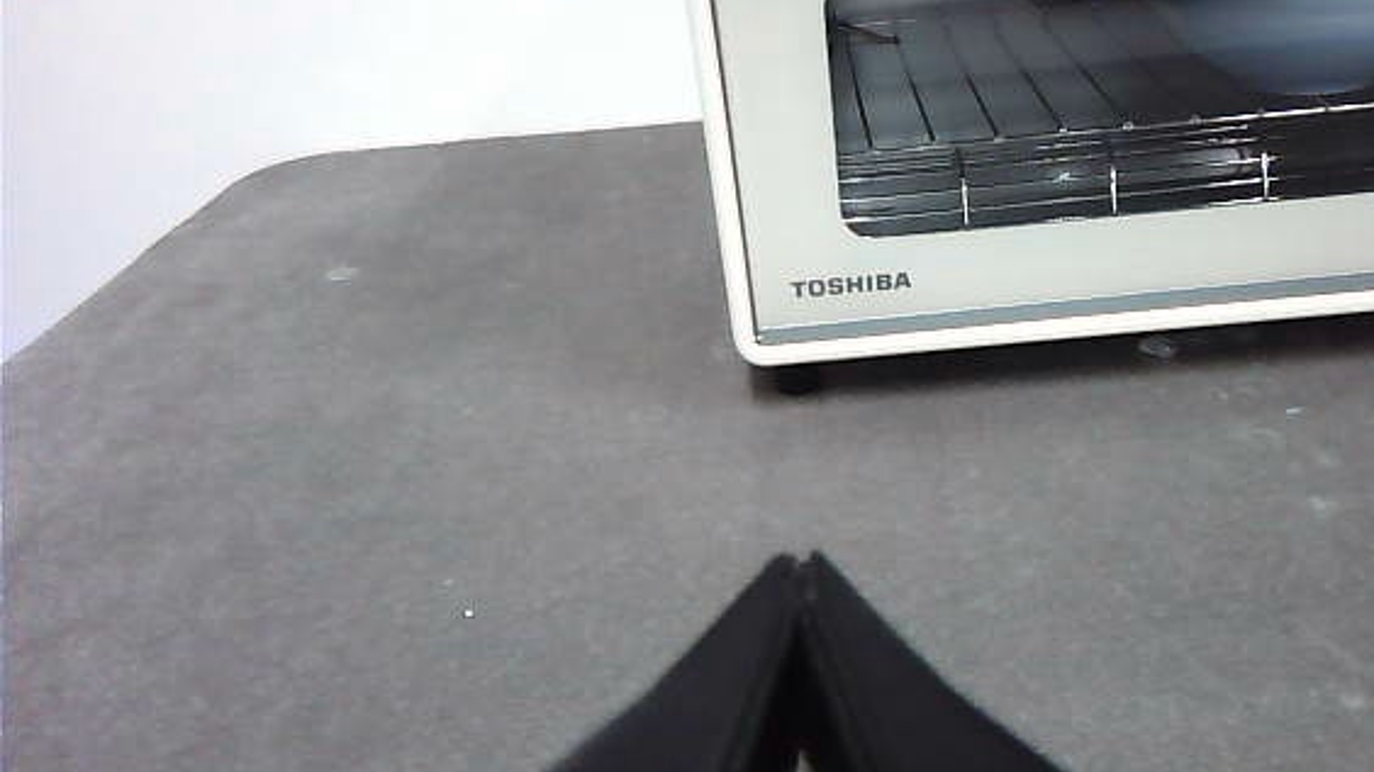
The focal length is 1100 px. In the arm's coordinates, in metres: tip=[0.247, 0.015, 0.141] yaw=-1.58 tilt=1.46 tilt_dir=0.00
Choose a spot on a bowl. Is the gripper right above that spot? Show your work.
Bowl: at (1338, 1)
Where the gripper would land: below the image
Gap right in the image ~ 0.165 m
Gap up in the image ~ 0.254 m
Image right, in the arm's axes = (cos(yaw), sin(yaw)) = (cos(-1.58), sin(-1.58)) = (-0.009, -1.000)
Image up, in the arm's axes = (-sin(yaw), cos(yaw)) = (1.000, -0.009)
Move = gap right * image right + gap up * image up = 0.165 * (-0.009, -1.000) + 0.254 * (1.000, -0.009) = (0.253, -0.167) m
Goal = tip + move = (0.247, 0.015) + (0.253, -0.167) = (0.500, -0.152) m
Distance to move = sqrt(0.253**2 + (-0.167)**2) = 0.303 m
Lined up (within 0.02 m)? 0.303 >= 0.02, so no
